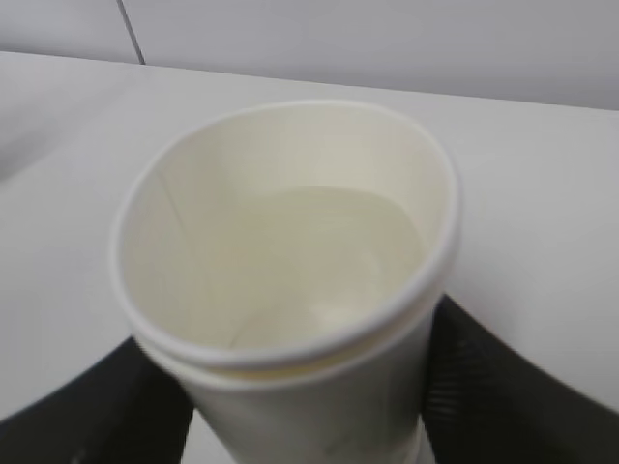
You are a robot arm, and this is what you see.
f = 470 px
(1) What's the depth of pixel (107, 112) in this frame in millimetres?
Solution: 362 mm
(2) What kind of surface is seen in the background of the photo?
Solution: A plain, pale, flat surface
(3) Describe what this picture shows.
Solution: A pale, open-topped cup is seen close up between dark gripper fingers, with a plain light surface behind it.
(4) Checking: how far is the cup at (291, 280) from my camera right now in millimetres?
Solution: 145 mm
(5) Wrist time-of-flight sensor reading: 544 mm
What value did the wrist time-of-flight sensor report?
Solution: The wrist time-of-flight sensor reported 544 mm.
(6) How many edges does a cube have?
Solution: Twelve edges
(7) camera distance: pixel (149, 43) less than pixel (38, 172)? Answer yes or no.
Solution: no
